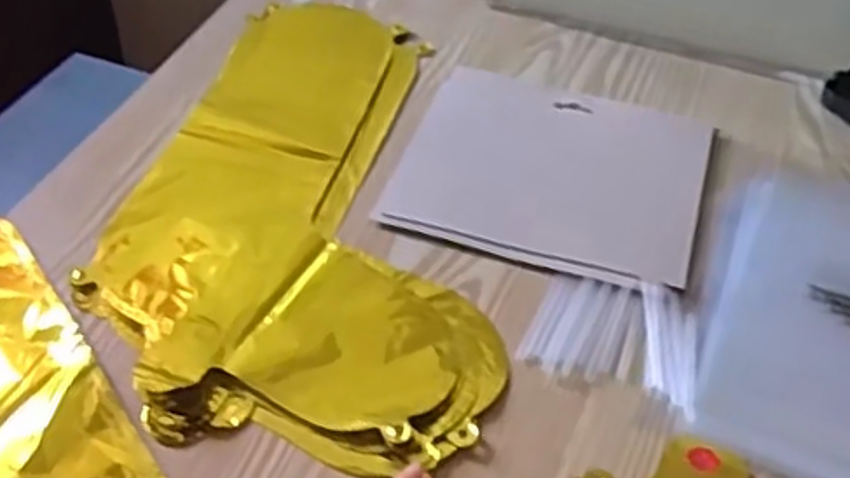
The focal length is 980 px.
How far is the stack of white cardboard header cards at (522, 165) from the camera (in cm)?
67.4
